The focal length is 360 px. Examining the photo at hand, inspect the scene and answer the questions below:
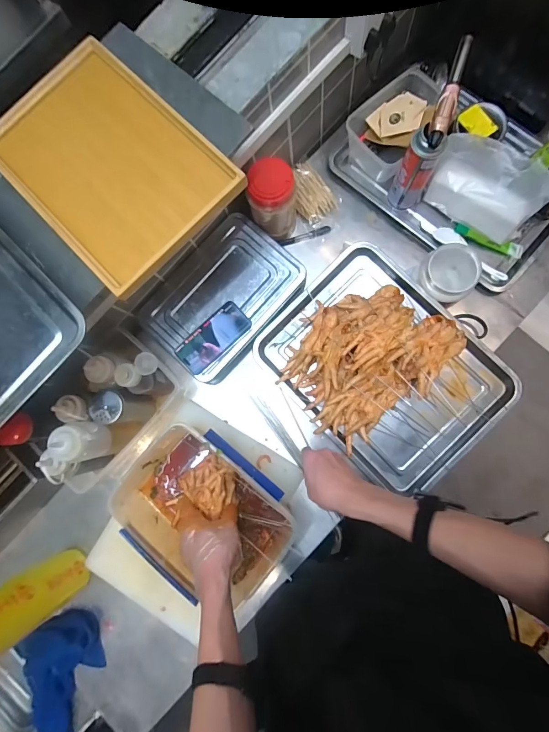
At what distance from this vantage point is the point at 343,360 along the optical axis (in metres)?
0.68

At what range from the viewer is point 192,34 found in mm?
625

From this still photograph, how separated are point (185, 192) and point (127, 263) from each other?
13.7cm

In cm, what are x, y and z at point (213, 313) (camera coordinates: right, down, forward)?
(-12.3, -10.7, 72.8)

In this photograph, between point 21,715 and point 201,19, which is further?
point 21,715

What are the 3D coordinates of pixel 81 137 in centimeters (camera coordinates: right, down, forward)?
(-30.1, -35.7, 56.0)

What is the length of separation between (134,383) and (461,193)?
72.1 cm

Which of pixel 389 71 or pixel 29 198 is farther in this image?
pixel 389 71

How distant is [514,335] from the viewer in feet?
5.08

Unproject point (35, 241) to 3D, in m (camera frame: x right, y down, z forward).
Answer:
(-0.377, -0.197, 0.564)

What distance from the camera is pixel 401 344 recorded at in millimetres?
636

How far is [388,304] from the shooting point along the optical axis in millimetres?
672

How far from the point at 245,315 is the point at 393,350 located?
0.960 ft

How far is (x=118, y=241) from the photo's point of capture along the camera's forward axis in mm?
534

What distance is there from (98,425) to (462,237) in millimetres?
817

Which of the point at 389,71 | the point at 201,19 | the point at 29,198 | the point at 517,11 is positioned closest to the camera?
the point at 29,198

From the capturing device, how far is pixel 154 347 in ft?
2.57

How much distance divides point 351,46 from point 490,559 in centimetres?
85.0

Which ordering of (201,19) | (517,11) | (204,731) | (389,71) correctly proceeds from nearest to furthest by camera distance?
(204,731), (201,19), (517,11), (389,71)

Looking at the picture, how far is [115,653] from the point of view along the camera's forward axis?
71.8 cm

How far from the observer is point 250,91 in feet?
1.92

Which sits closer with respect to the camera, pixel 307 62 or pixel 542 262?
pixel 307 62

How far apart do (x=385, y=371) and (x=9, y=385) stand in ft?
1.97
